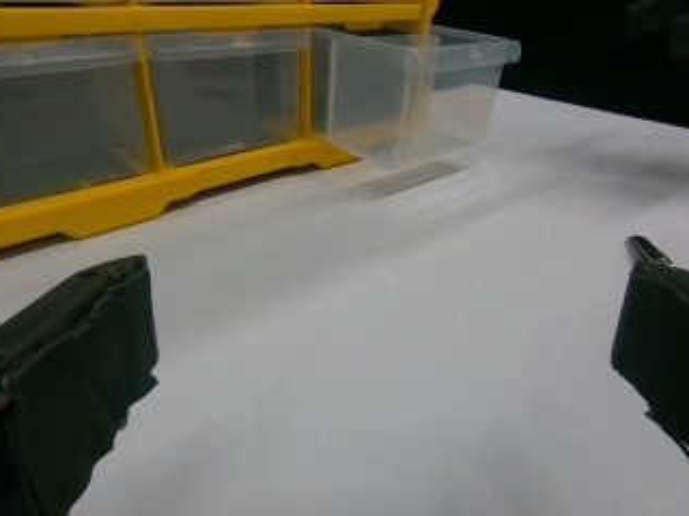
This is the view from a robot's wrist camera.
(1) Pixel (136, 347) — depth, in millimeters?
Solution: 83 mm.
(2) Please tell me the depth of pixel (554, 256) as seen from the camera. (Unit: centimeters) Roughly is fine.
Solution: 28 cm.
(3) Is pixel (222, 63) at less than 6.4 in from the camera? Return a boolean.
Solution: False
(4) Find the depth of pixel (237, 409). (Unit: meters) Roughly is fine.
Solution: 0.17 m.
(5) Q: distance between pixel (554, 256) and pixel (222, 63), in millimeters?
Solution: 242 mm.
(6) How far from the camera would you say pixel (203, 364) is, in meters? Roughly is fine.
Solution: 0.19 m.
